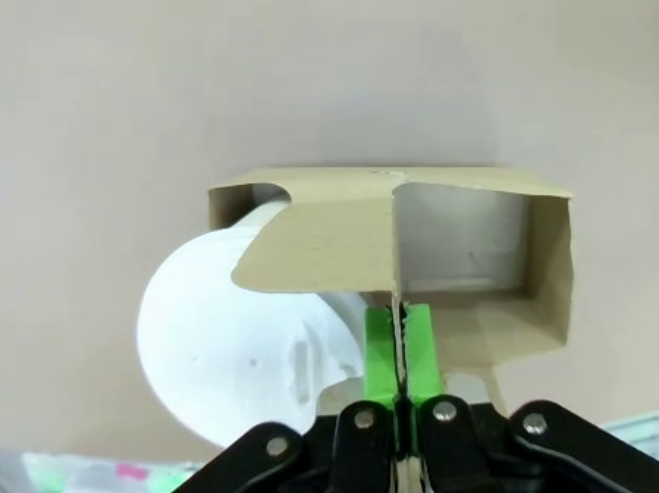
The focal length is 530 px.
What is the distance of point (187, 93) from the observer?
1.224 ft

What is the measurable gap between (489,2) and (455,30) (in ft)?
0.114

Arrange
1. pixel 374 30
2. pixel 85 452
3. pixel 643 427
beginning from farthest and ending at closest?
pixel 643 427, pixel 85 452, pixel 374 30

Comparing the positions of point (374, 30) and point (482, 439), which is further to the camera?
point (374, 30)

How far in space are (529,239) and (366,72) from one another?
0.550ft

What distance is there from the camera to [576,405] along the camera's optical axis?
1.359 ft

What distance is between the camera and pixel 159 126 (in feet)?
1.243

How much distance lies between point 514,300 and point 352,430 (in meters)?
0.273

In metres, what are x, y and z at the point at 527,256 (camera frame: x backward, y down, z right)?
(-0.365, 0.008, 0.142)

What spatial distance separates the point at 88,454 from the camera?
442mm

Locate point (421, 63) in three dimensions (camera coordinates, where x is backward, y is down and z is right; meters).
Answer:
(-0.362, -0.131, 0.065)

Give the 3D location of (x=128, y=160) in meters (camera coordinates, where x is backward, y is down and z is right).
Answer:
(-0.385, -0.064, -0.155)

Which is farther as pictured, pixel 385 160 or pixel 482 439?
pixel 385 160

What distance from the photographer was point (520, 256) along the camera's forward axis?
0.369 m

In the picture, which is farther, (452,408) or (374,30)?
(374,30)

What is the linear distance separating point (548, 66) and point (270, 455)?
35.5 cm

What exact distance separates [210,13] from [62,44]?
0.127 metres

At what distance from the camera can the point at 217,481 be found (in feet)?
0.320

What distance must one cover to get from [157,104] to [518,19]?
27.7 centimetres

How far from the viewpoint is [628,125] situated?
0.362 metres

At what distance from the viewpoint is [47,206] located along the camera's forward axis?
1.296 ft

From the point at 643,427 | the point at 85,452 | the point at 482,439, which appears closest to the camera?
the point at 482,439

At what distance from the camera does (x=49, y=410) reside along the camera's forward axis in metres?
0.434
